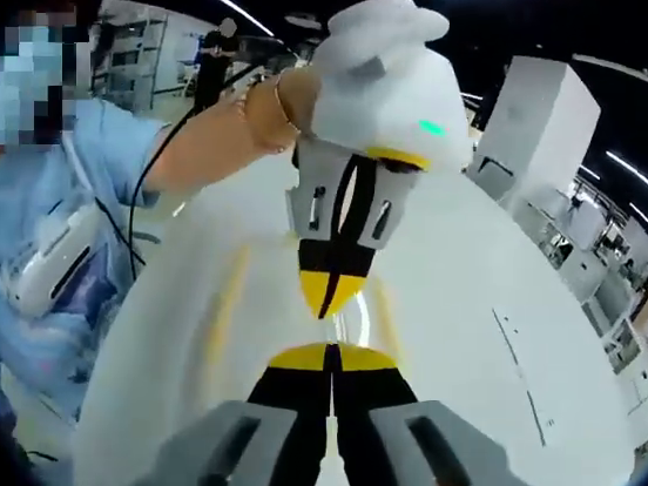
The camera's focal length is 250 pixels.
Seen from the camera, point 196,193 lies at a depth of 0.420 metres.
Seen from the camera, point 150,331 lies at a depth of 0.204 metres.
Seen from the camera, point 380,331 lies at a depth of 0.296 metres.
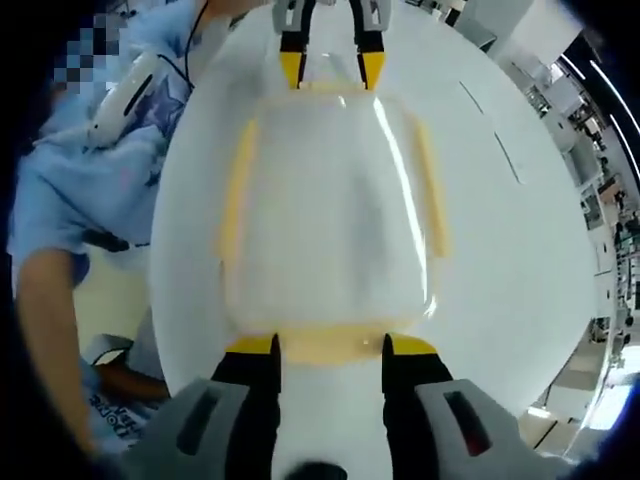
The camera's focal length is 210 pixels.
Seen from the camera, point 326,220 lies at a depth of 0.199 metres.
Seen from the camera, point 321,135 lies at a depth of 0.225 metres.
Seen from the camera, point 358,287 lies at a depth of 0.189 metres.
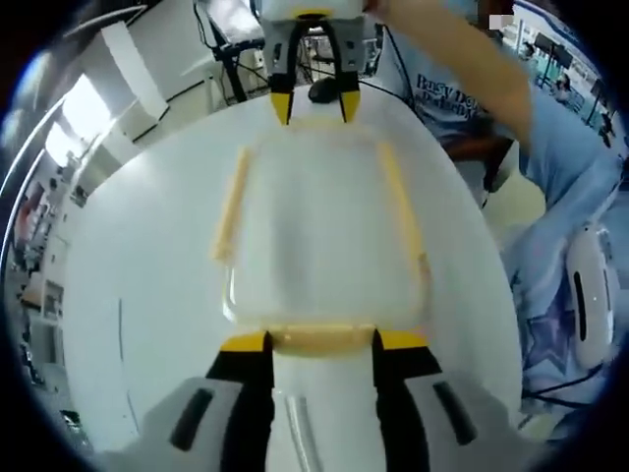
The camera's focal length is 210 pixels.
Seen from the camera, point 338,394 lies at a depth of 0.151 metres.
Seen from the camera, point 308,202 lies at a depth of 0.231 metres.
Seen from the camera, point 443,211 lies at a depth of 0.216 metres.
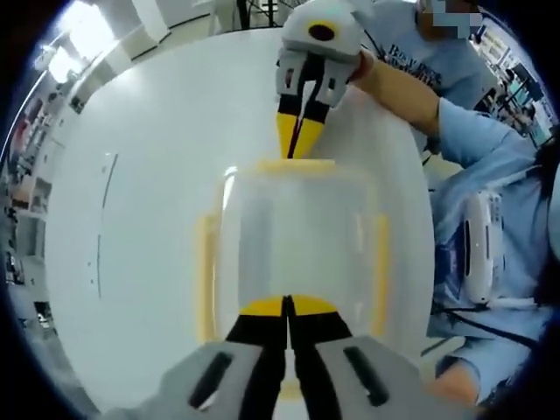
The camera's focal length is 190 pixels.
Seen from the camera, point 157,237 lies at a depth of 0.214 metres.
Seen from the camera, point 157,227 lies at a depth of 0.217 metres.
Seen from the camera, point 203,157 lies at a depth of 0.240 metres.
